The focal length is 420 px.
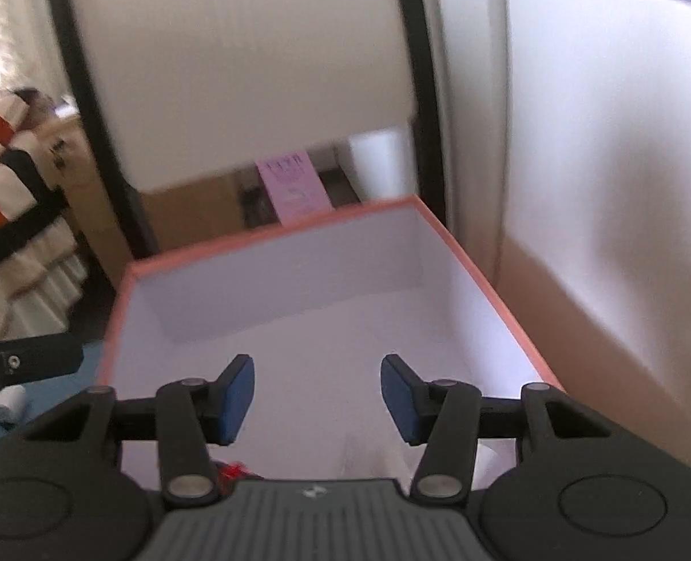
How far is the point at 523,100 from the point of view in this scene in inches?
11.34

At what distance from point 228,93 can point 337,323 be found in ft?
0.858

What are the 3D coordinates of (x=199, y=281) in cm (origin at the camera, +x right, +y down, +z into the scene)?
(-14.9, 0.2, 42.2)

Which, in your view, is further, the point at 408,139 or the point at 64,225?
the point at 64,225

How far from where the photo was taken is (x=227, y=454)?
0.351 m

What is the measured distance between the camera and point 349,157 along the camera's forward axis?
4.018 ft

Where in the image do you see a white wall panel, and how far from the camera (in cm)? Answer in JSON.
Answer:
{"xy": [624, 195], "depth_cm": 22.3}

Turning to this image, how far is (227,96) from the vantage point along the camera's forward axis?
0.356 metres

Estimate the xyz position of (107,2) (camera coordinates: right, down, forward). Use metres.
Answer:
(-0.208, -0.246, 0.275)

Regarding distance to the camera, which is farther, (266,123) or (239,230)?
(239,230)

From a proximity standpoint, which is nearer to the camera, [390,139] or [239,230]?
[390,139]

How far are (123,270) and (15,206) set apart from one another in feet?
1.199

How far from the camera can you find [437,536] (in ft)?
0.159

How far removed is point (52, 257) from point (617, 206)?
1034 mm

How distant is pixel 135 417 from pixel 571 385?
0.360 m

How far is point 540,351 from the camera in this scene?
376 millimetres

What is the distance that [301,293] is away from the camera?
0.466m

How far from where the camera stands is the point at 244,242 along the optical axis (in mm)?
414
